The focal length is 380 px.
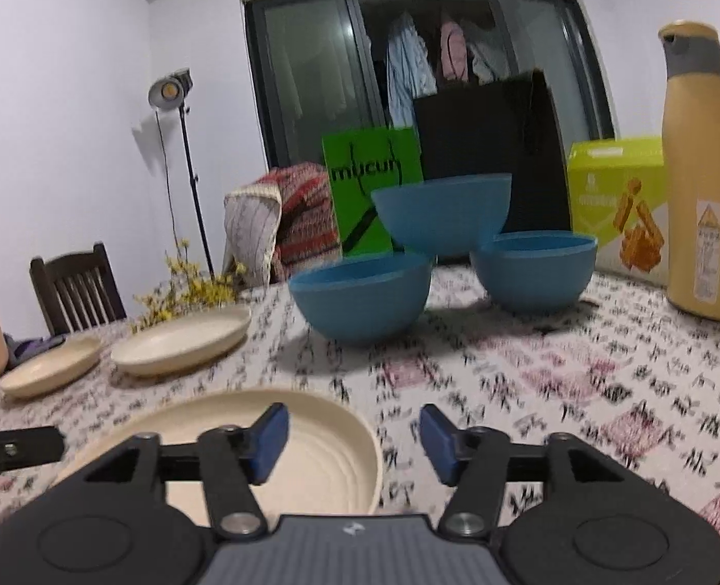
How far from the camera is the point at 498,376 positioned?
0.27 meters

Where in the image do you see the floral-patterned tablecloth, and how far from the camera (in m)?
[534,387], 0.245 m

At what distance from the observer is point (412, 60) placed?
2.48m

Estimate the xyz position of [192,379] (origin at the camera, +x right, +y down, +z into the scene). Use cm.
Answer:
(-17.8, 9.0, 36.9)

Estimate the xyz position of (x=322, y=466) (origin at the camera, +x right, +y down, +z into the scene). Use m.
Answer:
(-0.021, 0.095, 0.194)

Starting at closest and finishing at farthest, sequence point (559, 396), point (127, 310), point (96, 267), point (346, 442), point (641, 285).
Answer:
point (346, 442) → point (559, 396) → point (641, 285) → point (96, 267) → point (127, 310)

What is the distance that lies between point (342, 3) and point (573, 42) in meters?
1.67

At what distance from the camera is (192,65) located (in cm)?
180.8

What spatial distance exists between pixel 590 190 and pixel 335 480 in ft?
1.79

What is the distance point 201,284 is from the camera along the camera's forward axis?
644 millimetres

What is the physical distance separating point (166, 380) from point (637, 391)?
0.44 metres

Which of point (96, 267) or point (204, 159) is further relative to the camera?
point (204, 159)

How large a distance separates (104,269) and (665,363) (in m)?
1.56

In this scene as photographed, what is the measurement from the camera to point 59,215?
1.00 meters

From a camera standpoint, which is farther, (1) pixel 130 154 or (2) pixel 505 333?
(1) pixel 130 154

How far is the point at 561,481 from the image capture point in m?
0.06

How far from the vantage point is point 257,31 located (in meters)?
1.90

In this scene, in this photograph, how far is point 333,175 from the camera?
0.68m
